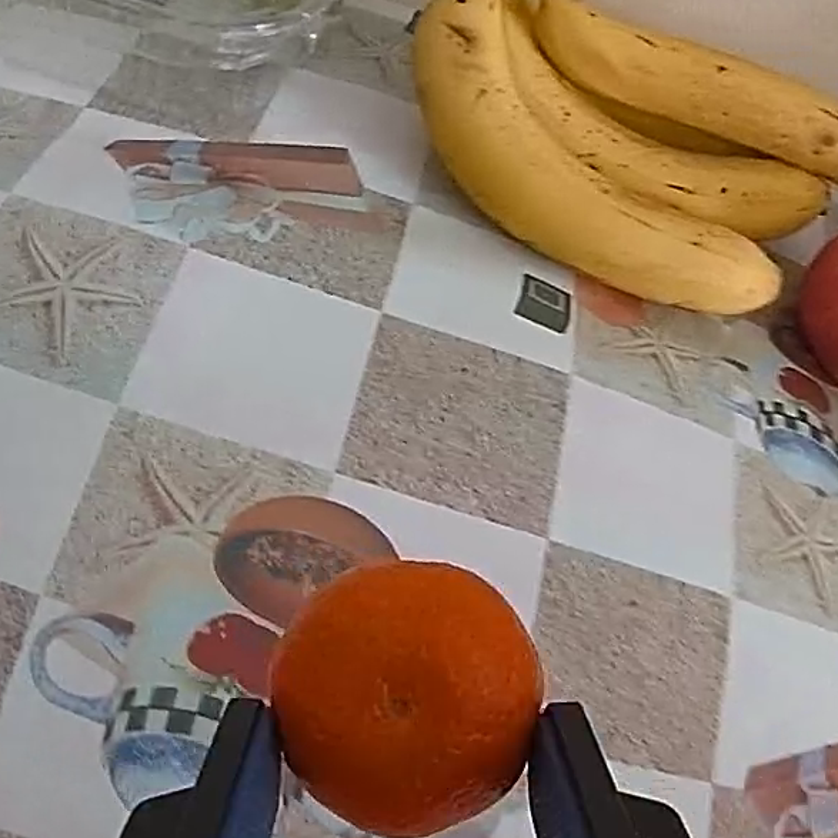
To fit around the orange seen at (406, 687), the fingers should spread 0.04 m.
